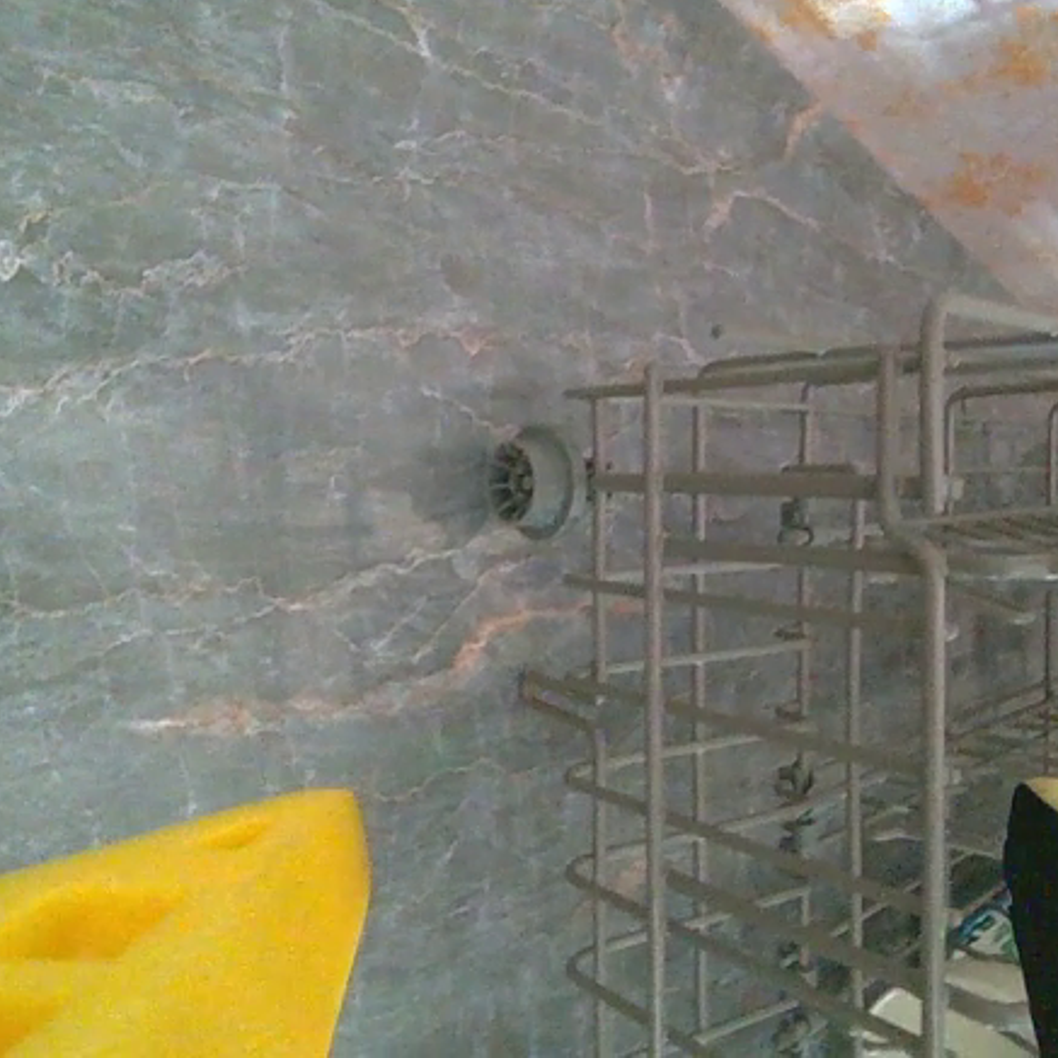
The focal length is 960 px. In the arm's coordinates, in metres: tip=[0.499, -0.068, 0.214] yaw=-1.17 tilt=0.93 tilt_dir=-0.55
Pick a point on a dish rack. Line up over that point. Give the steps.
Dish rack: pixel (814, 705)
Where the gripper would land: (90, 649)
Error right in the picture ≈ 0.288 m
Error up in the picture ≈ -0.057 m
Picture right, in the arm's axes = (cos(yaw), sin(yaw)) = (cos(-1.17), sin(-1.17)) = (0.390, -0.921)
Picture up, in the arm's axes = (-sin(yaw), cos(yaw)) = (0.921, 0.390)
Move = error right × picture right + error up × picture up = 0.288 × (0.390, -0.921) + (-0.057) × (0.921, 0.390) = (0.060, -0.287) m
Goal = tip + move = (0.499, -0.068) + (0.060, -0.287) = (0.559, -0.355) m
Length of the move = √(0.060² + (-0.287)²) = 0.293 m
Already lined up (within 0.02 m)? 0.293 ≥ 0.02, so no
